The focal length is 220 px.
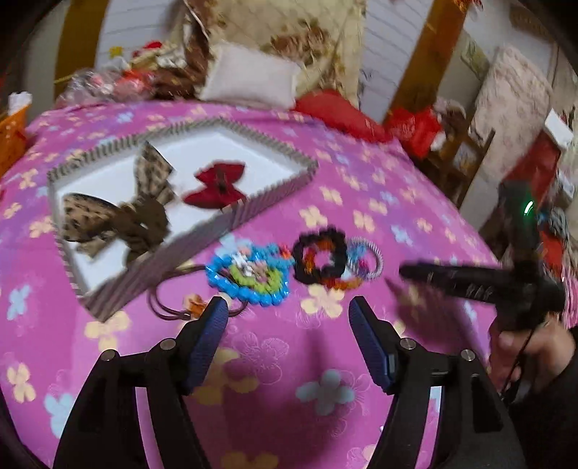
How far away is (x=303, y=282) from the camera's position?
0.197 meters

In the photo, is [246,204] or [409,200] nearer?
[246,204]

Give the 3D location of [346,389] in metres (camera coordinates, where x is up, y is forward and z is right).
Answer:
(-0.111, 0.137, 0.044)

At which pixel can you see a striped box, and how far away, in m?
(202, 231), 0.171 m

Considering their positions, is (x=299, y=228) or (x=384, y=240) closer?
(x=299, y=228)

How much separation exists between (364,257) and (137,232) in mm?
233

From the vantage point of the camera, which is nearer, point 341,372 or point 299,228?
point 341,372

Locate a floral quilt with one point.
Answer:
[289, 36]

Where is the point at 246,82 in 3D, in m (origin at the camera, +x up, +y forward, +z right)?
(0.656, 0.729, -0.175)

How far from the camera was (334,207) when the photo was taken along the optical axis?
30.9 cm

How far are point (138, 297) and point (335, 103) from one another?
2.979 feet

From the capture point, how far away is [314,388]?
0.133 m

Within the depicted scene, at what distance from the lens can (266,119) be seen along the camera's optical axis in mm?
512

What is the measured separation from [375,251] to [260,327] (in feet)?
0.568

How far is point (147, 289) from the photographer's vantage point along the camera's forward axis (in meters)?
0.146

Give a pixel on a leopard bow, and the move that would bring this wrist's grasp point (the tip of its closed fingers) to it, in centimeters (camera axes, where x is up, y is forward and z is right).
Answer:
[119,217], offset (5.6, 1.6, -14.2)

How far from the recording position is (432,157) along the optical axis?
103.2 centimetres

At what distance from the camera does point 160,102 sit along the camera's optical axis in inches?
19.95

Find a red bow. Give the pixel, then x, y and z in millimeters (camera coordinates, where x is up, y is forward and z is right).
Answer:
[217, 186], at (63, 235, -80)

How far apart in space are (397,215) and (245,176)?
26.3 cm

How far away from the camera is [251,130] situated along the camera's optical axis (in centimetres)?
34.9
